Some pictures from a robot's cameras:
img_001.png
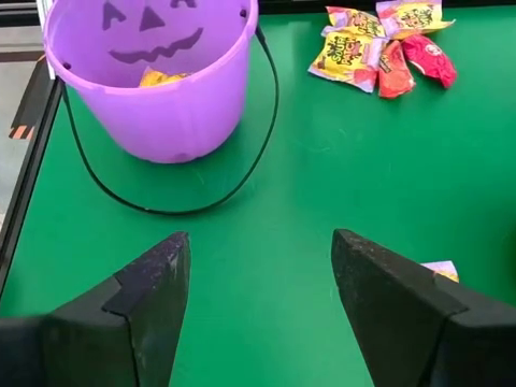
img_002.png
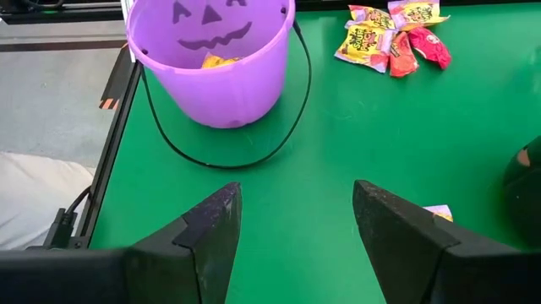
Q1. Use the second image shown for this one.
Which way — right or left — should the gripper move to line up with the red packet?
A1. right

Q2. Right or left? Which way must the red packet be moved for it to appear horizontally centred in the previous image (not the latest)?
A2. left

